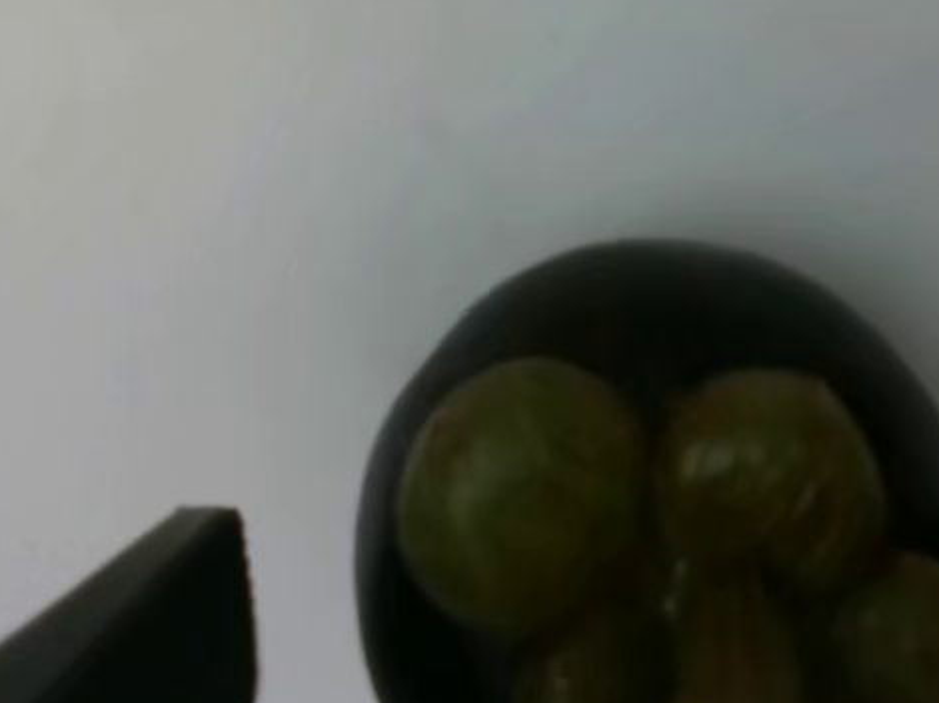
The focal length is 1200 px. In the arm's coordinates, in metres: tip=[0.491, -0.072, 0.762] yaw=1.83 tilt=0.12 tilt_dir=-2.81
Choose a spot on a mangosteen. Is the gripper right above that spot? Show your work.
Mangosteen: at (668, 468)
Spot straight below the gripper: (664, 564)
Gap right in the image: about -0.001 m
Gap up in the image: about 0.017 m
Image right, in the arm's axes = (cos(yaw), sin(yaw)) = (cos(1.83), sin(1.83)) = (-0.256, 0.967)
Image up, in the arm's axes = (-sin(yaw), cos(yaw)) = (-0.967, -0.256)
Move = gap right * image right + gap up * image up = -0.001 * (-0.256, 0.967) + 0.017 * (-0.967, -0.256) = (-0.016, -0.005) m
Goal = tip + move = (0.491, -0.072) + (-0.016, -0.005) = (0.475, -0.077) m
Length of the move = sqrt((-0.016)^2 + (-0.005)^2) = 0.017 m
Lined up (within 0.02 m)? 0.017 < 0.02, so yes
